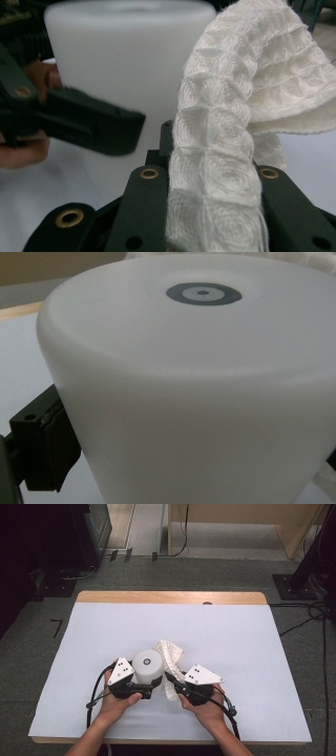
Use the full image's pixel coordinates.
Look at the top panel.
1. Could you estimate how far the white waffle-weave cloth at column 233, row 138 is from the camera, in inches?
2.7 in
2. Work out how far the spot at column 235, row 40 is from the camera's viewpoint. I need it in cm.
8.2 cm
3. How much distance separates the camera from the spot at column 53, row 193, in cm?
21.2 cm
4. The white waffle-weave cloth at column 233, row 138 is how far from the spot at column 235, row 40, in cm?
3.8 cm
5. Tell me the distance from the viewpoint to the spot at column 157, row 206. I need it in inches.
2.4 in
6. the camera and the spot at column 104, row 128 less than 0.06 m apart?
no
